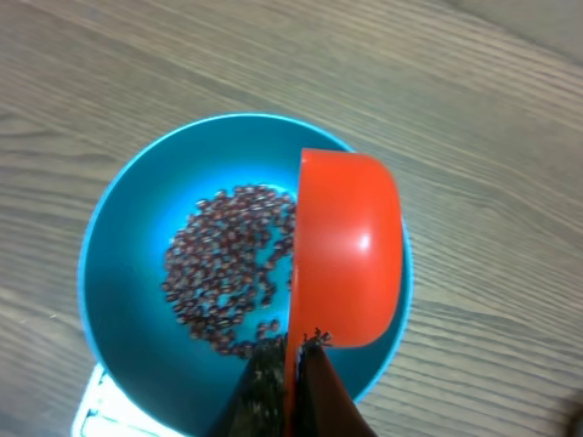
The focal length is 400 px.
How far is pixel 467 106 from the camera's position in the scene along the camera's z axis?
1.117ft

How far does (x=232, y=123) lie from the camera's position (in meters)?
0.211

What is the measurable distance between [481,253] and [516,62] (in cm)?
18.2

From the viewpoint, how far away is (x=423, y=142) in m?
0.330

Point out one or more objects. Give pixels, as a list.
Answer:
- orange scoop [347,248]

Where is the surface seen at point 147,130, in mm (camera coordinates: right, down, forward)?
(-113, -69, 310)

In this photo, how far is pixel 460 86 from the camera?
0.343 meters

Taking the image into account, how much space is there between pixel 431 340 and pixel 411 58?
23.9 cm

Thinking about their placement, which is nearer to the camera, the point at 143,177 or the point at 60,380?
the point at 143,177

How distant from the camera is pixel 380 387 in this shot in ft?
0.965

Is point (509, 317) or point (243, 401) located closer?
point (243, 401)

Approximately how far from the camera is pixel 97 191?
0.299 m

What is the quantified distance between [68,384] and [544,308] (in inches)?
14.43

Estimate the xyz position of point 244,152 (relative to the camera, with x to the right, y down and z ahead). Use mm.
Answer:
(-28, -40, 240)

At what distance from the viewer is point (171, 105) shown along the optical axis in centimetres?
31.5

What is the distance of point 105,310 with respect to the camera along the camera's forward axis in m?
0.201

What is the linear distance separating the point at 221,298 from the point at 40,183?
0.167 metres

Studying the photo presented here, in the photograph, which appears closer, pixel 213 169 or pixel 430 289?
pixel 213 169
